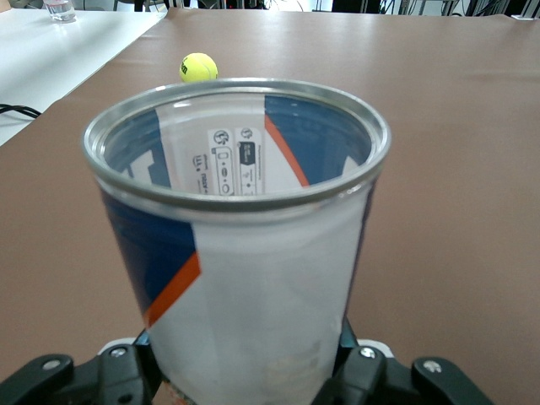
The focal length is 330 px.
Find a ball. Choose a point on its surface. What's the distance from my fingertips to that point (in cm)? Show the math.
Where the fingertips would meet: pixel (252, 329), depth ≈ 16.4 cm
Ball: pixel (197, 67), depth ≈ 54.3 cm
Ahead = object depth − fingertip depth = 54.3 − 16.4 = 37.9 cm
Right of the fingertips ≈ -11.5 cm
Down from the fingertips ≈ -29.4 cm
Straight-line distance = √(ahead² + right² + down²) = √(37.9² + (-11.5)² + (-29.4)²) = 49.3 cm
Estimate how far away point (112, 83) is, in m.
0.643
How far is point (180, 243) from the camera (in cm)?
7.9
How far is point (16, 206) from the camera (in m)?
0.369
